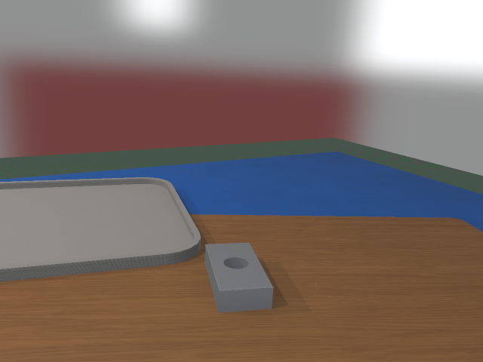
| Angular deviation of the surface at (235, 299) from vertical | 0 degrees |
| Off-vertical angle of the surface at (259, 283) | 89 degrees |
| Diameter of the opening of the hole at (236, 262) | 2.1 centimeters |
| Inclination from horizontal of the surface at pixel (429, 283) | 0 degrees |
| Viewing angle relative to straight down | 74 degrees |
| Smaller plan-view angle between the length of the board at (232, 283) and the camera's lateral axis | 78 degrees |
